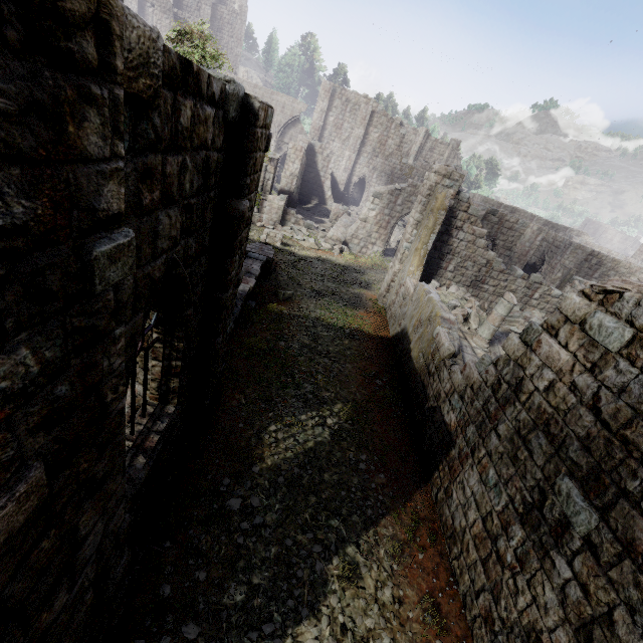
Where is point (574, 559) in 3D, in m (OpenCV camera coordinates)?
(3.33, 3.13, 4.24)

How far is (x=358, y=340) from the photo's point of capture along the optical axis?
44.0ft

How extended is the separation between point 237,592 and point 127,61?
657cm

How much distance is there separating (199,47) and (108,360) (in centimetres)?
1060

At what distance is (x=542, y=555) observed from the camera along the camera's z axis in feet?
15.3

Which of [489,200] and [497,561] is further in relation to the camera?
[489,200]

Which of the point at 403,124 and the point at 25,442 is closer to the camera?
the point at 25,442

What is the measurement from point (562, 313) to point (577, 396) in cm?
157

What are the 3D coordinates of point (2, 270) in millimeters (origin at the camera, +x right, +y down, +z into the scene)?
(-1138, -181, 1146)

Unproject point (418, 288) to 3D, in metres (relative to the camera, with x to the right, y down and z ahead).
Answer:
(3.88, -1.31, 12.85)

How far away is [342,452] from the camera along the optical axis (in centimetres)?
805

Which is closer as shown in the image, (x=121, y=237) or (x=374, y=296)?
(x=121, y=237)

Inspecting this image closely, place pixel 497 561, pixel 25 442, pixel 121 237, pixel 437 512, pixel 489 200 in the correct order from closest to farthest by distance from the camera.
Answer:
pixel 25 442 → pixel 121 237 → pixel 497 561 → pixel 437 512 → pixel 489 200

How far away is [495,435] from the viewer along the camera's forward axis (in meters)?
6.27

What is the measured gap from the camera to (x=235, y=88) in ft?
12.9

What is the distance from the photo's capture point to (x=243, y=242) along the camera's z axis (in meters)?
6.13

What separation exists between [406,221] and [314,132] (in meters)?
15.7

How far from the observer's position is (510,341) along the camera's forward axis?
21.9 feet

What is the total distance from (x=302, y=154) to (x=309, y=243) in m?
8.85

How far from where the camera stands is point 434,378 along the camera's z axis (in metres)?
9.29

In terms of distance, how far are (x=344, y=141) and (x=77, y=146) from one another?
4400 cm

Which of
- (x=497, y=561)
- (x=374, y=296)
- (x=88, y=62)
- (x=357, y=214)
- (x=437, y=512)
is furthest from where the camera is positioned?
(x=357, y=214)

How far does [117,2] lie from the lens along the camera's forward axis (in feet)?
4.43
